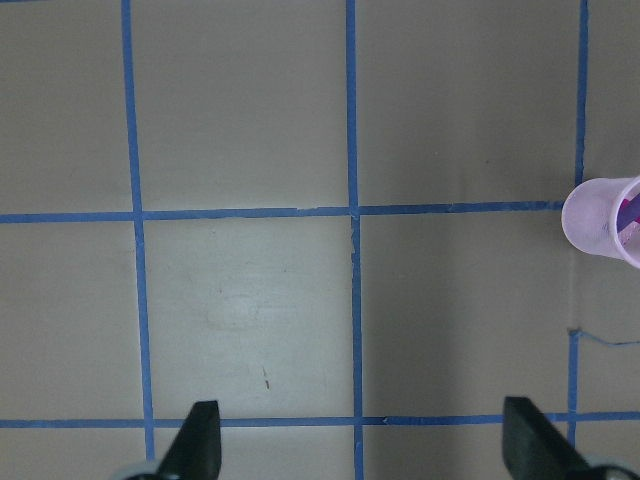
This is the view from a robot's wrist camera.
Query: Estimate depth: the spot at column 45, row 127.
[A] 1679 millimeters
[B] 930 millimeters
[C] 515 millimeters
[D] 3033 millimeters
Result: [C] 515 millimeters
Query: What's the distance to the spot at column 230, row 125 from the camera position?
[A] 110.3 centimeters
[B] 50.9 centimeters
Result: [B] 50.9 centimeters
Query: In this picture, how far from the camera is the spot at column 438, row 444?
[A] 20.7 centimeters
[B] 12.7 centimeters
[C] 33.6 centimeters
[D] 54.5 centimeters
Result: [D] 54.5 centimeters
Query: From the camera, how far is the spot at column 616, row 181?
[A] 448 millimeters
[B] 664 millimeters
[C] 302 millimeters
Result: [A] 448 millimeters
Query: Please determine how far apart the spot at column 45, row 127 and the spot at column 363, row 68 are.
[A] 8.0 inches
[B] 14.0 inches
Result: [B] 14.0 inches
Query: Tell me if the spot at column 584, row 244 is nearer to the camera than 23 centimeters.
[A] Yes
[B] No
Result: [B] No
